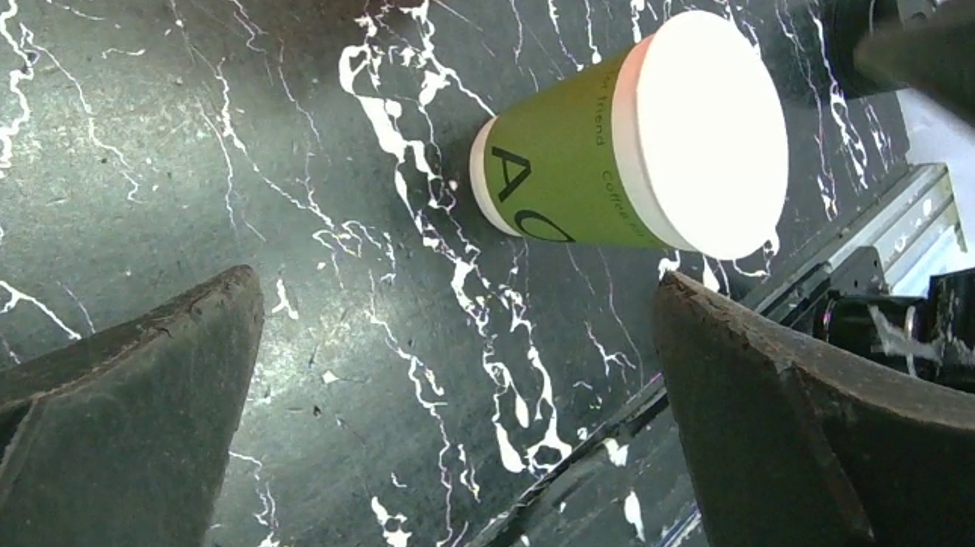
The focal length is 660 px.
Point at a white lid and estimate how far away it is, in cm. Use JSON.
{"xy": [706, 106], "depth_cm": 22.3}
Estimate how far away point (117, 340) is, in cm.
10.1
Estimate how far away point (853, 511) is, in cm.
7.4
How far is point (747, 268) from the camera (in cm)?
42.7
